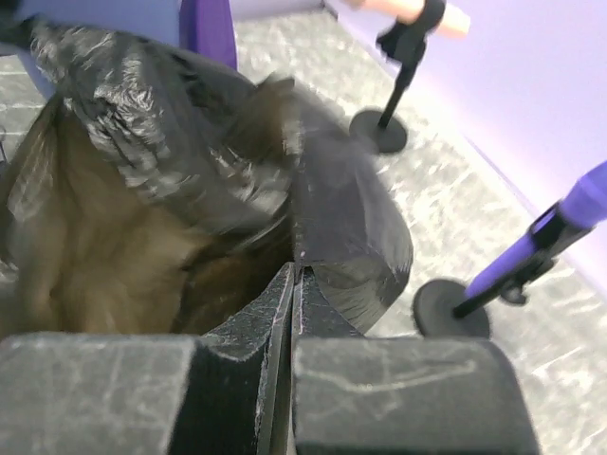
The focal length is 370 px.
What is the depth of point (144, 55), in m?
0.23
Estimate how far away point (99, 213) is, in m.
0.23
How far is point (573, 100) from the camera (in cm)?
57.3
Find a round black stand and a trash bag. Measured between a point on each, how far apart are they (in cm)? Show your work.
Round black stand: pixel (391, 137), depth: about 67.9 cm
Trash bag: pixel (156, 106), depth: about 21.6 cm
Gap across the image: about 25.3 cm
Depth gap = 67.9 - 21.6 = 46.3 cm
Distance = sqrt(gap across the image^2 + depth gap^2) = sqrt(25.3^2 + 46.3^2) = 52.8 cm
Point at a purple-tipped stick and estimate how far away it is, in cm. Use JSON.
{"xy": [582, 208], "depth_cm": 35.3}
